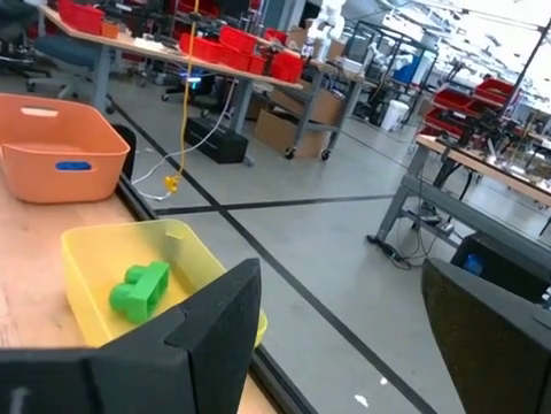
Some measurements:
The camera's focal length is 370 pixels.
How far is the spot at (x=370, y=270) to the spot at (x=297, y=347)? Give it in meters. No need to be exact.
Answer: About 0.9 meters.
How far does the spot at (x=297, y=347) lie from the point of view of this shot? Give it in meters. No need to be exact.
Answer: About 1.5 meters.
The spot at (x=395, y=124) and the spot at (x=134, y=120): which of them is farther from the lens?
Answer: The spot at (x=395, y=124).
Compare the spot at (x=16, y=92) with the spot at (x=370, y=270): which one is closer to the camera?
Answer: The spot at (x=370, y=270).
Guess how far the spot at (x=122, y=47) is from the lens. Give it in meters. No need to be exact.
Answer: About 2.3 meters.
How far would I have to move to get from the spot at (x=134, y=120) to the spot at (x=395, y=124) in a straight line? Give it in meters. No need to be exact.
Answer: About 3.4 meters.
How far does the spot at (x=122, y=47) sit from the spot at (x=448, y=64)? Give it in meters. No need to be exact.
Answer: About 3.8 meters.
